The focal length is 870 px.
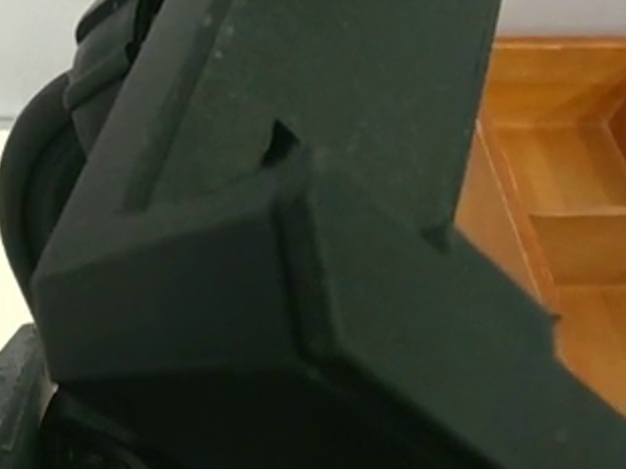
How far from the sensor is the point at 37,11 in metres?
0.330

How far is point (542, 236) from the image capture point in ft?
1.080

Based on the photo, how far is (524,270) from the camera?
305 mm

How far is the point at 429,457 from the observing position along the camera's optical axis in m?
0.059

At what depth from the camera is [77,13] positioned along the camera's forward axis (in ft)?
1.096

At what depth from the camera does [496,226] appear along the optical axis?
0.322 metres

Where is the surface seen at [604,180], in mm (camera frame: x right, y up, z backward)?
(117, 23, -392)

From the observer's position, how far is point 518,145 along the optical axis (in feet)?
1.293

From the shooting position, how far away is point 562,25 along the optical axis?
39.6cm

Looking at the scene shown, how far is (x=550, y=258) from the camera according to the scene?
0.340m
